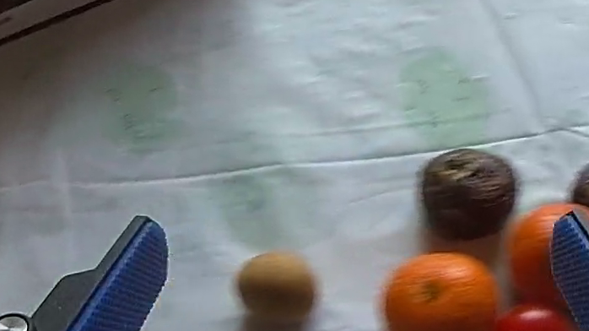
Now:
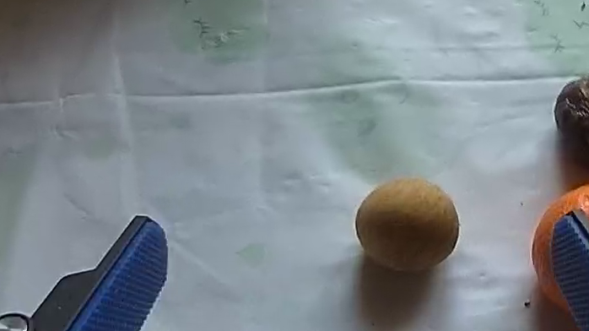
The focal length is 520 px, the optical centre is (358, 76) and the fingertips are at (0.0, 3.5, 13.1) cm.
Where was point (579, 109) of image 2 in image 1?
[430, 185]
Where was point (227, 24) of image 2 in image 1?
[149, 119]
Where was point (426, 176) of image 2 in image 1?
[298, 248]
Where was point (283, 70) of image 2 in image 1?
[192, 158]
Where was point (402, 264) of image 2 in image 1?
[274, 319]
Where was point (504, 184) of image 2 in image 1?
[370, 251]
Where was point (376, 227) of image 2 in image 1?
[248, 291]
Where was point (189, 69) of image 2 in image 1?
[118, 159]
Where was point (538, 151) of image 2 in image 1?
[405, 221]
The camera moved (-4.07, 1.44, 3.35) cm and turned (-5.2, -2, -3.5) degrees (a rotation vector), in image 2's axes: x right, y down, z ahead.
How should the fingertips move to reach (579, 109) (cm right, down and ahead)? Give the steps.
Match in image 1: (430, 185)
Lens distortion: too large to triangulate
Estimated depth ≈ 16.2 cm
Right of the camera ≈ 7.4 cm
Down from the camera ≈ 1.1 cm
From the fingertips = (right, down, depth) - fingertips = (7.4, 1.1, 16.2) - (0.0, 3.5, 13.1) = (7.4, -2.4, 3.1) cm
If I closed now, would that point be between the fingertips? no
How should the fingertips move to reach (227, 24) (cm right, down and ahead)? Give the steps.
Match in image 1: (149, 119)
Lens distortion: too large to triangulate
Estimated depth ≈ 21.2 cm
Right of the camera ≈ -5.5 cm
Down from the camera ≈ -2.1 cm
From the fingertips = (right, down, depth) - fingertips = (-5.5, -2.1, 21.2) - (0.0, 3.5, 13.1) = (-5.5, -5.6, 8.1) cm
If I closed now, would that point be between the fingertips? no
